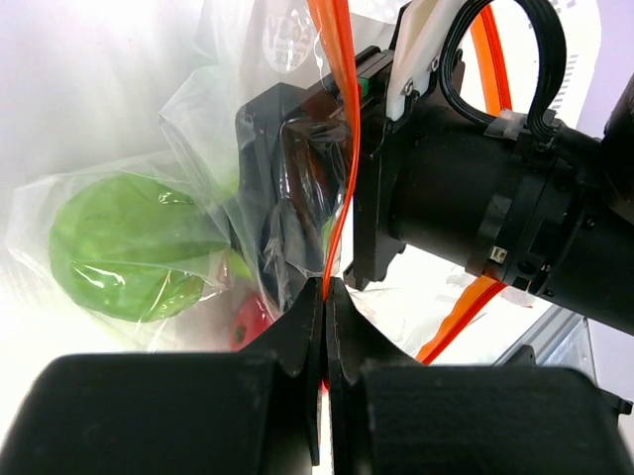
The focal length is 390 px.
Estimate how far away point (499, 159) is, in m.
0.129
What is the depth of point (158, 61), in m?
0.242
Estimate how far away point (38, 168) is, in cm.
20.5
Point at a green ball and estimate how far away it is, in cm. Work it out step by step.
Pixel: (133, 241)
Opposite edges: (104, 314), (161, 184)
Span in pixels = √((161 − 104)² + (314 − 184)²) = 142 px
Real span ≈ 8.4 cm
Depth = focal length × real span ÷ span in pixels = 390 × 8.4 ÷ 142 = 23.1 cm
